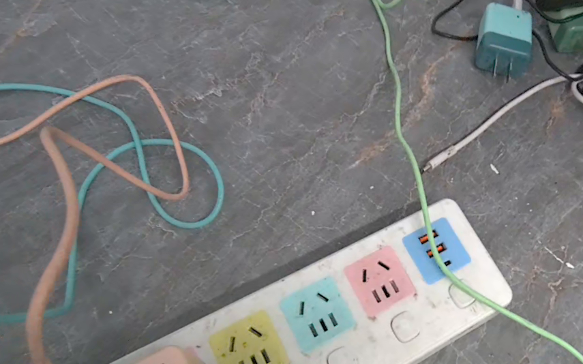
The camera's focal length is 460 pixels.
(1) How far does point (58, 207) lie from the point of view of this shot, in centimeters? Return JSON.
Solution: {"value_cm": 34.2}
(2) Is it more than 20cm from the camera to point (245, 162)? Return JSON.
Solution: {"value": true}
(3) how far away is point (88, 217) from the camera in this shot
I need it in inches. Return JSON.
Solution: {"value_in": 13.3}
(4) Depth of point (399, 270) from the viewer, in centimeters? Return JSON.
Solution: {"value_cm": 27.0}
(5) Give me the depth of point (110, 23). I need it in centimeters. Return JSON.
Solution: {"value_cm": 42.1}
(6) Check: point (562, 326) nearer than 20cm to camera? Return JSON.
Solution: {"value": false}
